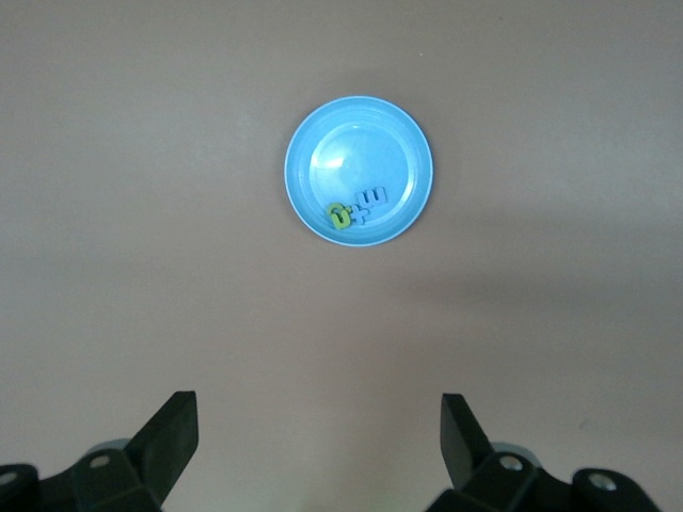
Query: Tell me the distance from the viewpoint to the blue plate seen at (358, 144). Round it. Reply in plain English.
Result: The blue plate seen at (358, 144) sits about 57 cm away.
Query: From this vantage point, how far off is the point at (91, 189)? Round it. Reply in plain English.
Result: Roughly 61 cm.
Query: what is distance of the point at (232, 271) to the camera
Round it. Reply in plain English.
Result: Approximately 62 cm.
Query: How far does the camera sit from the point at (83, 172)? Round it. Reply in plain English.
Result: Estimated at 60 cm.
